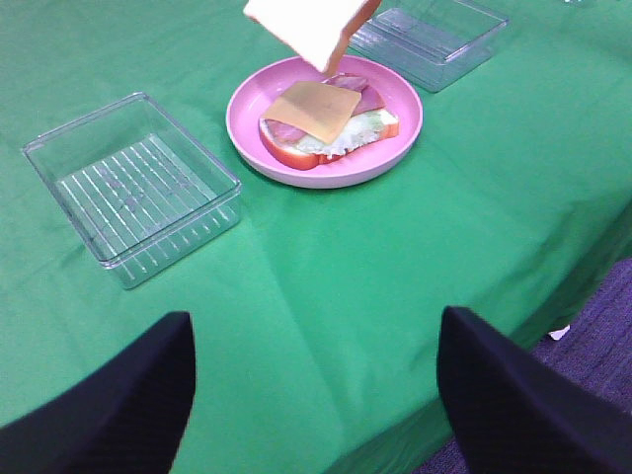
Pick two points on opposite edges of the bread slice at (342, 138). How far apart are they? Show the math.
Real size ≈ 14.2 cm
Opposite edges: (264, 145), (397, 134)
Size in pixels = √((397 - 264)² + (145 - 134)²) = 133 px
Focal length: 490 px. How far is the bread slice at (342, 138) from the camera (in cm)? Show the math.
Depth = focal length × real size / size in pixels = 490 × 14.2 / 133 = 52.3 cm
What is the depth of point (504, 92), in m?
0.582
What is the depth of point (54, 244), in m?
0.455
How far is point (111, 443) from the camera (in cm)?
7.4
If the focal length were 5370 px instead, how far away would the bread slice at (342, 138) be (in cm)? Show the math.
Depth = focal length × real size / size in pixels = 5370 × 14.2 / 133 = 573.3 cm
